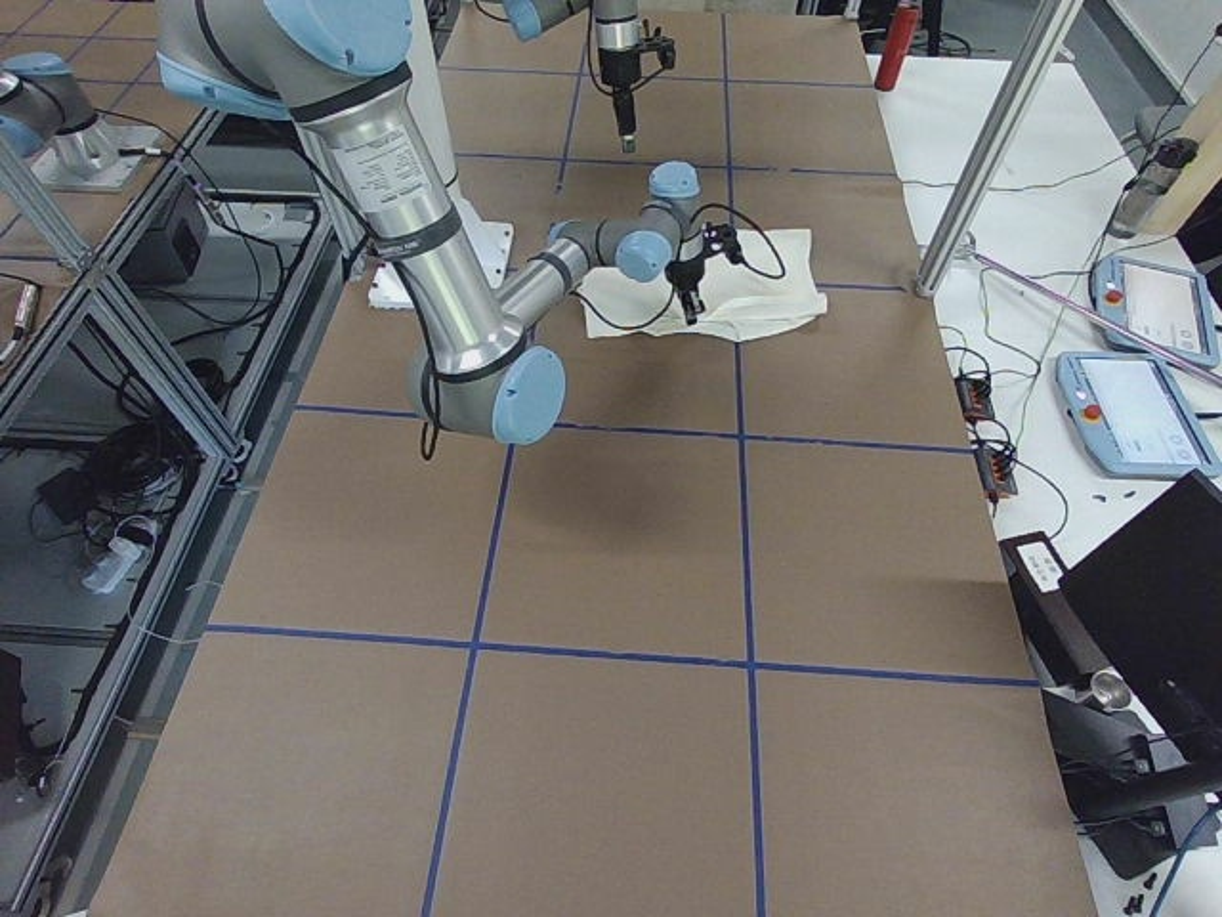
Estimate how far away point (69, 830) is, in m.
1.598
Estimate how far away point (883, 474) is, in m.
1.191
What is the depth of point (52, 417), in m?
2.156
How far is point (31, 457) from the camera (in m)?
2.068
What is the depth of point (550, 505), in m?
1.156
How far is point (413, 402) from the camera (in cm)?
86.8
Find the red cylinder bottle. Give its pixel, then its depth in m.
(902, 29), 1.962 m
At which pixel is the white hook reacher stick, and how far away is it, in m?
(972, 247), 1.670 m
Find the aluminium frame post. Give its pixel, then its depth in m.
(1049, 31), 1.018 m
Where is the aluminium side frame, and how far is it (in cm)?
(140, 369), 174.1 cm
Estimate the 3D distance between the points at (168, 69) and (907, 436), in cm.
114.5
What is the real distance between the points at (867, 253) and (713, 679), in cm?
99.7
